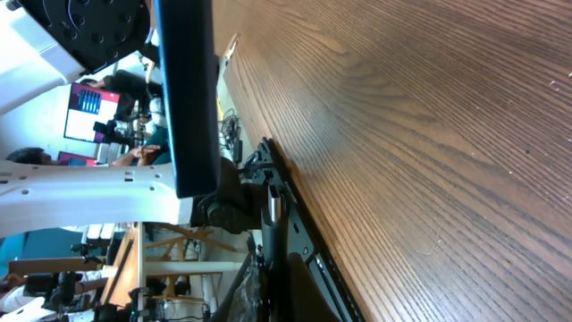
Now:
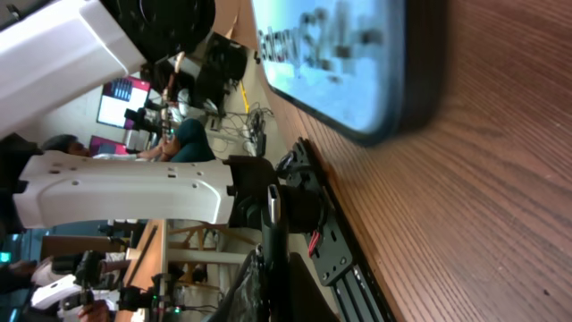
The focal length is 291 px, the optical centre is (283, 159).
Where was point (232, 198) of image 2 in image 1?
[191, 198]
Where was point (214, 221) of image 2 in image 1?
[175, 222]
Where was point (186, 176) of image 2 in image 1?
[144, 179]
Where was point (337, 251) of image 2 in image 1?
[299, 242]
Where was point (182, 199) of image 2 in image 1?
[140, 203]
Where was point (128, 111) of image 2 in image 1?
[97, 124]
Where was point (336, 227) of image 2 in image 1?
[298, 220]
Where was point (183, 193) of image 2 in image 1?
[140, 196]
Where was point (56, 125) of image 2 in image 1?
[20, 140]
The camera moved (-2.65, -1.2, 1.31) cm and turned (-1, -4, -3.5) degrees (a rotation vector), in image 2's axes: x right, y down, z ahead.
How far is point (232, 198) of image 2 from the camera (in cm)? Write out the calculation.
Same point in image 1: (191, 198)
Lens distortion: small
Without the rotation = (191, 198) rotated by (1, 4, 3.5) degrees = (211, 187)
Parallax in x = 211 − 232 = -21 px
Pixels from centre = 211 − 283 = -72 px
Depth = (focal length × move right − pixels from centre × move ahead) / parallax = (291 × (-2.65) − (-72) × 1.31) / (-21) = (-771.15 − (-94.32)) / (-21) = -676.83 / (-21) = 32.2 cm
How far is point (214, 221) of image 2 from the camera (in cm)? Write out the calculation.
Same point in image 1: (175, 222)
Lens distortion: small
Without the rotation = (175, 222) rotated by (1, 4, 3.5) degrees = (195, 209)
Parallax in x = 195 − 214 = -19 px
Pixels from centre = 195 − 283 = -88 px
Depth = (focal length × move right − pixels from centre × move ahead) / parallax = (291 × (-2.65) − (-88) × 1.31) / (-19) = (-771.15 − (-115.28)) / (-19) = -655.87 / (-19) = 34.5 cm
